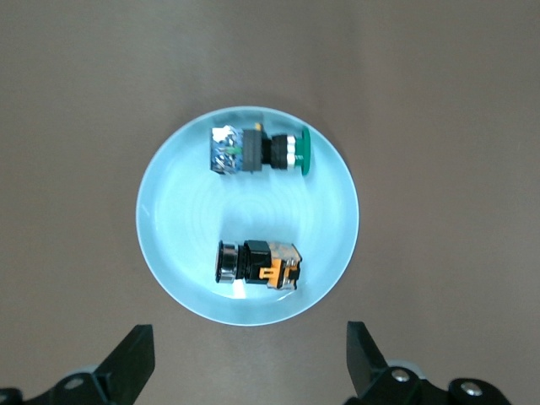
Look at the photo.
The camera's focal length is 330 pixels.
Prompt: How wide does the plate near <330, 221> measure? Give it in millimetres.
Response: Roughly 182 millimetres

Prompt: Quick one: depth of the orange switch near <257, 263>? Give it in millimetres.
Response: Roughly 255 millimetres

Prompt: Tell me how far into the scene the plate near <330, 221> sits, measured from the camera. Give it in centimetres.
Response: Roughly 28.8 centimetres

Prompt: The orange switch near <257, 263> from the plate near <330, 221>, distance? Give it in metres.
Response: Roughly 0.077 metres

